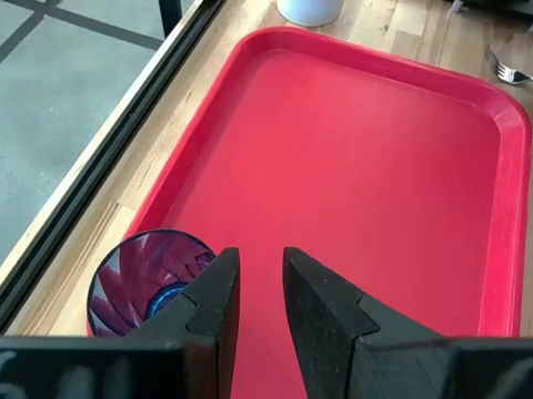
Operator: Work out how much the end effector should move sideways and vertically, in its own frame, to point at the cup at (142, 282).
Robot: The gripper should go 0.074 m left and 0.084 m down.
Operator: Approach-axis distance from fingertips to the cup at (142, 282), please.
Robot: Around 0.124 m to go.
